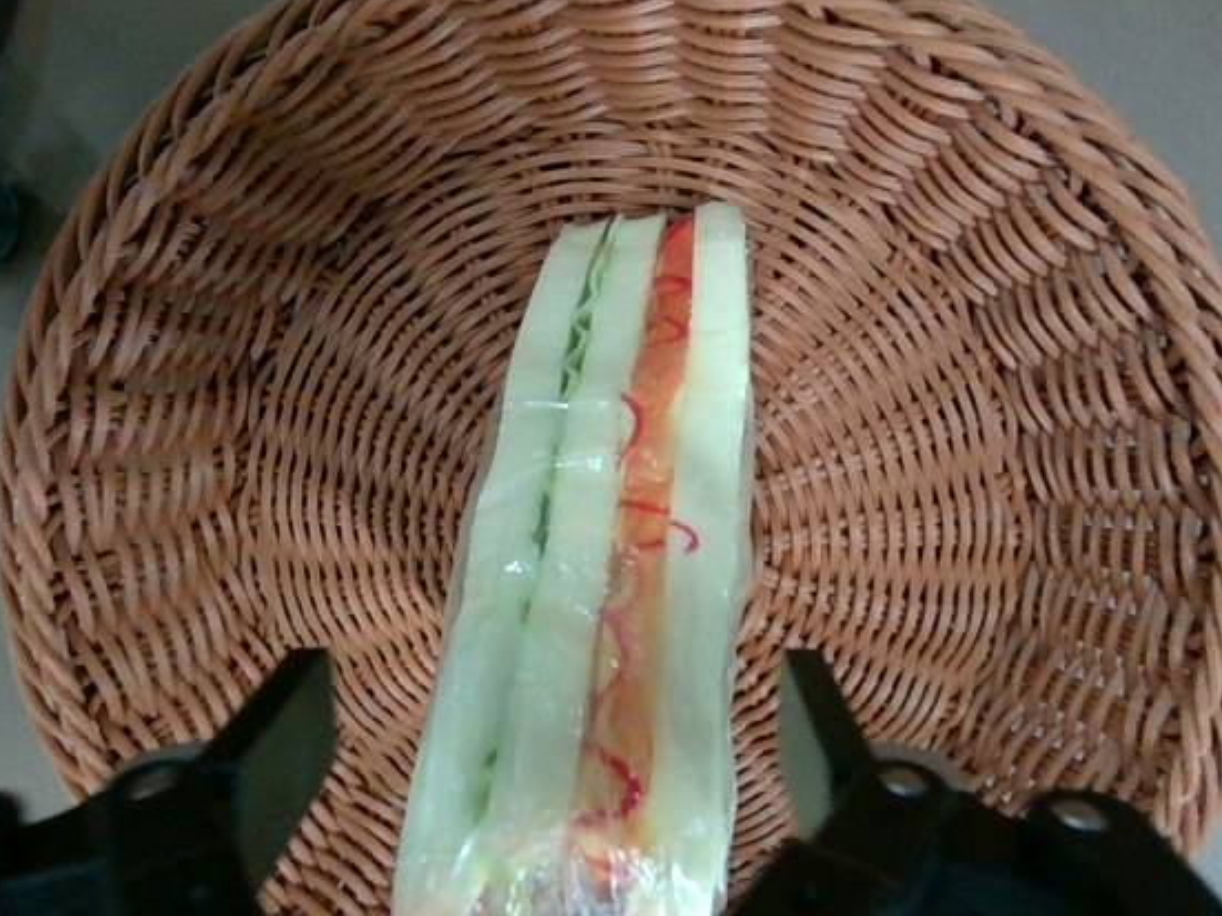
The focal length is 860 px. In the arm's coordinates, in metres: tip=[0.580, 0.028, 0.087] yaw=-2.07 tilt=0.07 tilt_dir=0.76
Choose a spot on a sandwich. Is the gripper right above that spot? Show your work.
Sandwich: at (611, 562)
Going straight down, the gripper lands at: (563, 670)
Offset right in the picture ≈ 0.010 m
Offset up in the picture ≈ 0.026 m
Picture right, in the arm's axes = (cos(yaw), sin(yaw)) = (cos(-2.07), sin(-2.07)) = (-0.479, -0.878)
Picture up, in the arm's axes = (-sin(yaw), cos(yaw)) = (0.878, -0.479)
Move = offset right * picture right + offset up * picture up = 0.010 * (-0.479, -0.878) + 0.026 * (0.878, -0.479) = (0.018, -0.021) m
Target = tip + move = (0.580, 0.028) + (0.018, -0.021) = (0.598, 0.007) m
Length of the move = sqrt(0.018^2 + (-0.021)^2) = 0.028 m
Lined up (within 0.02 m)? 0.028 >= 0.02, so no
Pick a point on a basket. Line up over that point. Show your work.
Basket: at (976, 296)
Going straight down, the gripper lands at: (563, 670)
Offset right in the picture ≈ 0.097 m
Offset up in the picture ≈ 0.068 m
Picture right, in the arm's axes = (cos(yaw), sin(yaw)) = (cos(-2.07), sin(-2.07)) = (-0.479, -0.878)
Picture up, in the arm's axes = (-sin(yaw), cos(yaw)) = (0.878, -0.479)
Move = offset right * picture right + offset up * picture up = 0.097 * (-0.479, -0.878) + 0.068 * (0.878, -0.479) = (0.013, -0.118) m
Target = tip + move = (0.580, 0.028) + (0.013, -0.118) = (0.593, -0.090) m
Length of the move = sqrt(0.013^2 + (-0.118)^2) = 0.119 m
Lined up before moving (within 0.02 m)? 0.119 >= 0.02, so no
